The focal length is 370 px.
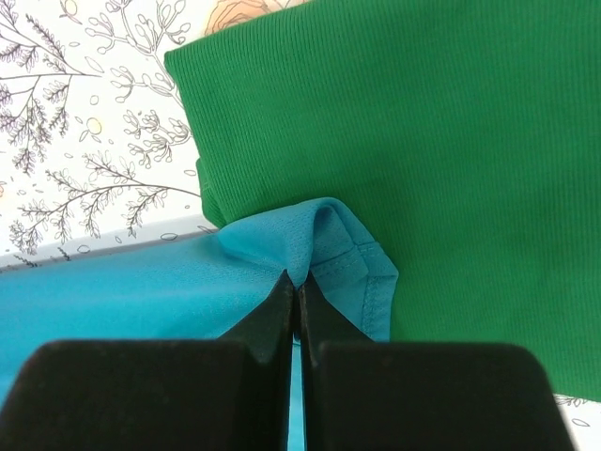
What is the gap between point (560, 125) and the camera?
12.5 cm

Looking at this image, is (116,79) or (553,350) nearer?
(553,350)

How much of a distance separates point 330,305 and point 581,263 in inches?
4.23

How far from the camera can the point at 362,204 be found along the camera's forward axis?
15.2 centimetres

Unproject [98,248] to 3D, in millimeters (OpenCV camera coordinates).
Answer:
(-126, 12, 228)

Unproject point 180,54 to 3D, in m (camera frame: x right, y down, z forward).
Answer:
(-0.049, -0.071, 0.148)

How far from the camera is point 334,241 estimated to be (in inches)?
6.15

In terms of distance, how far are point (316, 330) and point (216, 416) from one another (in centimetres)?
5.5

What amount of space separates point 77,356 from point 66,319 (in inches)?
9.34

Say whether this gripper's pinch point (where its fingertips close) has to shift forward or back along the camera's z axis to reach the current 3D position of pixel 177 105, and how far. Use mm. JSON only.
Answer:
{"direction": "forward", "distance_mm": 28}

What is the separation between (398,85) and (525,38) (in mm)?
40

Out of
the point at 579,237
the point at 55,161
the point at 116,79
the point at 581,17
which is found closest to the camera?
the point at 581,17

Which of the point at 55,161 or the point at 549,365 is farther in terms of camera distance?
the point at 55,161

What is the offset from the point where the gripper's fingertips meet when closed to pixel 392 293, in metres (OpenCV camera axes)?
(0.042, 0.009, 0.015)

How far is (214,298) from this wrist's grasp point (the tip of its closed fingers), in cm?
5.0

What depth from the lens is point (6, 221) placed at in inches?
9.48

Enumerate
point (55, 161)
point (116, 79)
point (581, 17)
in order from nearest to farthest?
point (581, 17) < point (116, 79) < point (55, 161)

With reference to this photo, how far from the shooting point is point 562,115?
0.12m

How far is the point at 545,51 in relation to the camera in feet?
0.38

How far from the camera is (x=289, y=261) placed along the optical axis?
150 mm

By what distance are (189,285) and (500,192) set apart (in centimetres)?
14.5

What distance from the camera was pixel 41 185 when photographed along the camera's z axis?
22.0 centimetres

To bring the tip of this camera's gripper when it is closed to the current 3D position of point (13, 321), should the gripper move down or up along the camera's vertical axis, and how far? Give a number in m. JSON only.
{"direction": "down", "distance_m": 0.043}

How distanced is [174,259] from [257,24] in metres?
0.12

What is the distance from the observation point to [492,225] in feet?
0.48

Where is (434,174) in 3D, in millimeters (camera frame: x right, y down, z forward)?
(51, -21, 142)

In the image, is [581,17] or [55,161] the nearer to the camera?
[581,17]
